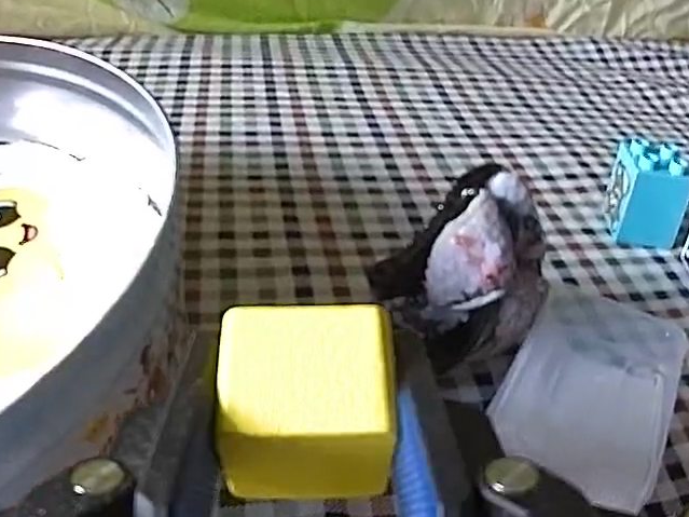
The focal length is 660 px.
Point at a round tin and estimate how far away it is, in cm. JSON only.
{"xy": [65, 139], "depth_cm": 28.2}
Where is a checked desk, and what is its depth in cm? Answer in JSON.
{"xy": [324, 139], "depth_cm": 35.7}
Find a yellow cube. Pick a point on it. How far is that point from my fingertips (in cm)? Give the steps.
Where the fingertips would meet: at (303, 357), depth ≈ 13.1 cm
Yellow cube: at (304, 398), depth ≈ 10.0 cm
Ahead = object depth - fingertip depth = 10.0 - 13.1 = -3.1 cm
Right of the fingertips ≈ 0.0 cm
Down from the fingertips ≈ -0.1 cm
Distance = sqrt(ahead^2 + right^2 + down^2) = sqrt((-3.1)^2 + 0.0^2 + (-0.1)^2) = 3.1 cm
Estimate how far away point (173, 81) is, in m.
0.41
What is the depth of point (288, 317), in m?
0.11
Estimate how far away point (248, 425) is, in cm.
9.7
